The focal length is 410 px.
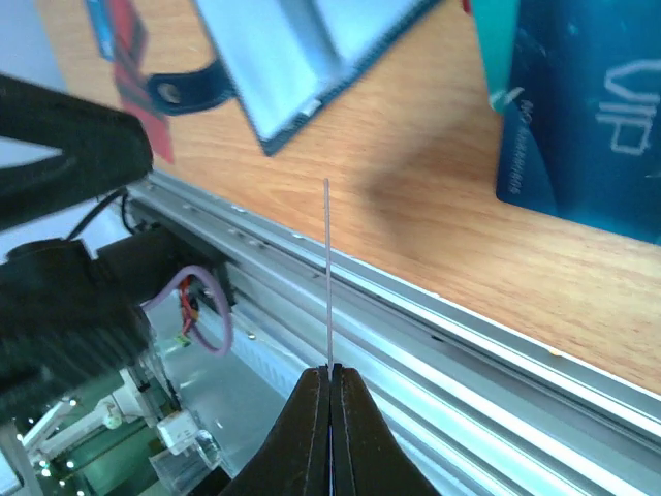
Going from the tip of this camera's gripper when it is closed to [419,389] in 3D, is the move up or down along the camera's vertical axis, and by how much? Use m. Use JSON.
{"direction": "down", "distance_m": 0.037}

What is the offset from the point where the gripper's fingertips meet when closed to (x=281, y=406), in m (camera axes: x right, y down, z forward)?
(-0.041, 0.109, 0.263)

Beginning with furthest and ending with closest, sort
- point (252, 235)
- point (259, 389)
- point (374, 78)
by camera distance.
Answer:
point (259, 389) > point (252, 235) > point (374, 78)

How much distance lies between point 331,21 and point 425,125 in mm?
47

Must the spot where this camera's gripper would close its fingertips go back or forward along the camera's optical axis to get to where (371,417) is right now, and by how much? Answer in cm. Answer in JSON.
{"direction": "back", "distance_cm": 2.8}

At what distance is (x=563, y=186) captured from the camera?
0.364 feet

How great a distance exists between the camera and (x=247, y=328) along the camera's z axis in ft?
1.099

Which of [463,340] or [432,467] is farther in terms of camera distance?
[432,467]

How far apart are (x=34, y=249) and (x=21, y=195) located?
0.273 metres

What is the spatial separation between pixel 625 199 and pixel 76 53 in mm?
482

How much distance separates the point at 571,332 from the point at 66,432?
4.467 ft

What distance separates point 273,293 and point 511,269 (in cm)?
18.0

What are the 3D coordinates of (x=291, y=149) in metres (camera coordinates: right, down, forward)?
(-0.018, -0.047, 0.202)

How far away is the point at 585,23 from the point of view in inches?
3.65

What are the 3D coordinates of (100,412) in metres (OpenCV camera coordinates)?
(-0.673, 0.498, 1.193)

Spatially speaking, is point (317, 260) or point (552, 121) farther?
point (317, 260)

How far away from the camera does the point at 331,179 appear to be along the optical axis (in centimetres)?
18.9

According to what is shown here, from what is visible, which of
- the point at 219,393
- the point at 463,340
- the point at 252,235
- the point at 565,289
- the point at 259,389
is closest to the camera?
the point at 565,289

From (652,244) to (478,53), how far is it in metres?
0.069

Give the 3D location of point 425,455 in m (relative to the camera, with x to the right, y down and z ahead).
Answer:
(0.052, 0.113, 0.217)

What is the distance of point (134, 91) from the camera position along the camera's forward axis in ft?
1.070

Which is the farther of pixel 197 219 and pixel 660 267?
pixel 197 219

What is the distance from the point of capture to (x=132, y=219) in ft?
1.546

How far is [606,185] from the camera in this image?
0.338 ft

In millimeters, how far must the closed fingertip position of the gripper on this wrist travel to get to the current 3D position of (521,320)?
82

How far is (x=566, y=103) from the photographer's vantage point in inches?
4.03

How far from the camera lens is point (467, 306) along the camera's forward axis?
15.9 cm
